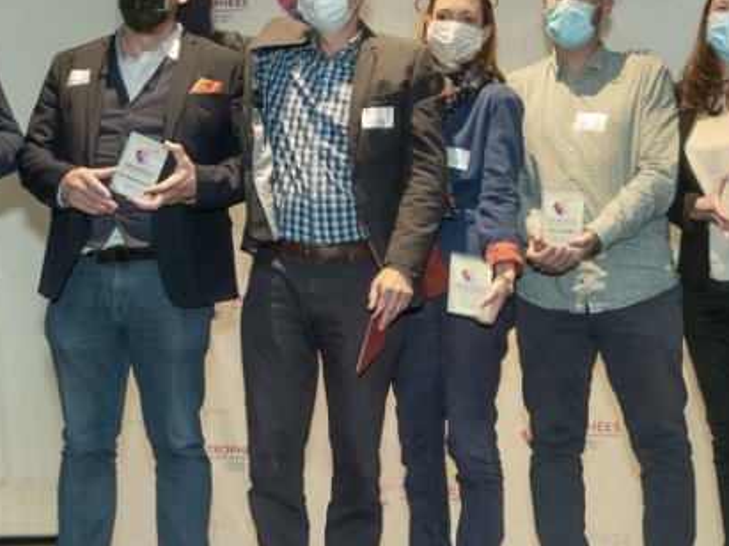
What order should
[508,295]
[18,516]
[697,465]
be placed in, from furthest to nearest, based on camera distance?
[18,516] → [697,465] → [508,295]

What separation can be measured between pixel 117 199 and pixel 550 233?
972mm

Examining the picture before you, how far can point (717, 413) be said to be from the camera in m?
3.32

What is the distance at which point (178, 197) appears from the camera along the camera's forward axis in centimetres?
308

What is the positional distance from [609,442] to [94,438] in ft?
5.61

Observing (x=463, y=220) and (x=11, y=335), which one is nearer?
(x=463, y=220)

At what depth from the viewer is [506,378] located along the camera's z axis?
4345 millimetres

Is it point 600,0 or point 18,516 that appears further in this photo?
point 18,516

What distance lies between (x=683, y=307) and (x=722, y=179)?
32cm

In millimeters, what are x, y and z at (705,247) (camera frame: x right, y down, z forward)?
(788, -59, 3290)

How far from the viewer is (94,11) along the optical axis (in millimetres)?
5377

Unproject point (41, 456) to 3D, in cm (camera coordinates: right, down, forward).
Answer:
(-121, 69, 526)

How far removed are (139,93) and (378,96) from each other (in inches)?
22.7

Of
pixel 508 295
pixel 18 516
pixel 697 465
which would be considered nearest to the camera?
pixel 508 295

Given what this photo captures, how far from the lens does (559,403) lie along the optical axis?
10.7 feet

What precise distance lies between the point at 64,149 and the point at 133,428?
154 cm

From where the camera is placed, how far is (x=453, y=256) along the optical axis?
3077 millimetres

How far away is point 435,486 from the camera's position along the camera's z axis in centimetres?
335

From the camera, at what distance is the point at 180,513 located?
10.6 feet

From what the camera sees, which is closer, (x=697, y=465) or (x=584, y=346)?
(x=584, y=346)

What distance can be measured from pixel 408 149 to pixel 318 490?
1.61m

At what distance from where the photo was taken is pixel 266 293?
3.14 meters

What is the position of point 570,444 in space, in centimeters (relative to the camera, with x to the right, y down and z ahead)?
(48, 40, 328)
